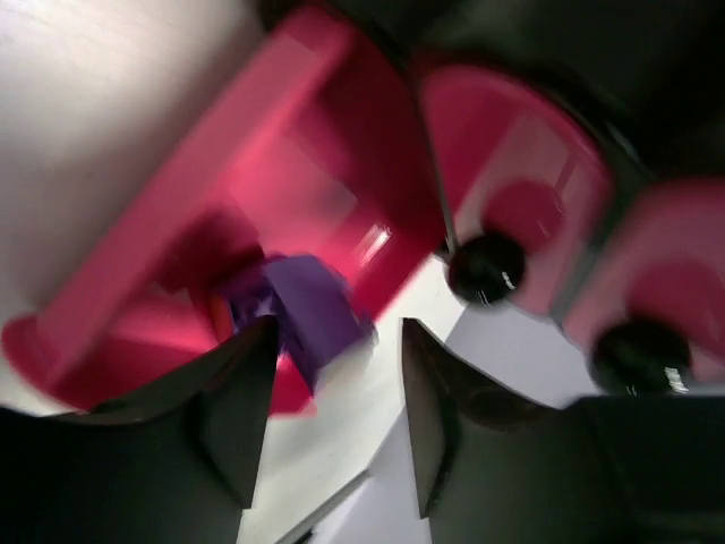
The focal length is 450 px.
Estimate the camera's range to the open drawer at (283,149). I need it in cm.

17.7

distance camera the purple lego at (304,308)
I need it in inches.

5.9

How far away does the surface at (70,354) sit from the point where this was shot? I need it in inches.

4.7

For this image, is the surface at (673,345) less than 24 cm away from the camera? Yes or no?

Yes

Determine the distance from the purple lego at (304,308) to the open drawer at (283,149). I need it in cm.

6.8

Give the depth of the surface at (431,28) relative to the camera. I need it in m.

0.096

